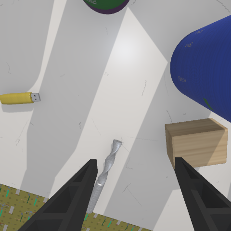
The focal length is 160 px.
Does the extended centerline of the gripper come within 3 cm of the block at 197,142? nope
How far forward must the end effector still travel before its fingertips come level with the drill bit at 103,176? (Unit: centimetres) 5.2
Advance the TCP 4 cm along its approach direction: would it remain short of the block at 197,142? nope
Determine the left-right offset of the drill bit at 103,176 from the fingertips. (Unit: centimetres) 3.8 to the left
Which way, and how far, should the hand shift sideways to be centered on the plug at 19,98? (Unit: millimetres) 112 to the left
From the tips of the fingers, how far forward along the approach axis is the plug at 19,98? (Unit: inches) 1.9
